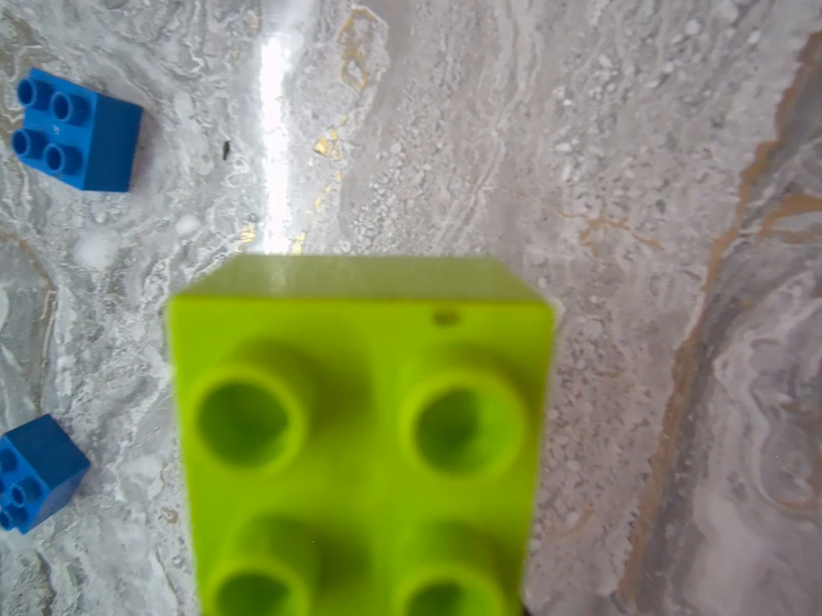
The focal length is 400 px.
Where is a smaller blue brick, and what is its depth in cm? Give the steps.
Position in the image: (76, 137)
Edges: (57, 178), (90, 89)
Size in pixels = √((90 − 57)² + (178 − 89)²) = 95 px
True size ≈ 3.0 cm
Depth = focal length × true size ÷ size in pixels = 400 × 3.0 ÷ 95 = 12.6 cm
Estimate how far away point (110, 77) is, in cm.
15.4
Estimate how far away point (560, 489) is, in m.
0.126
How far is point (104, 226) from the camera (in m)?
0.165
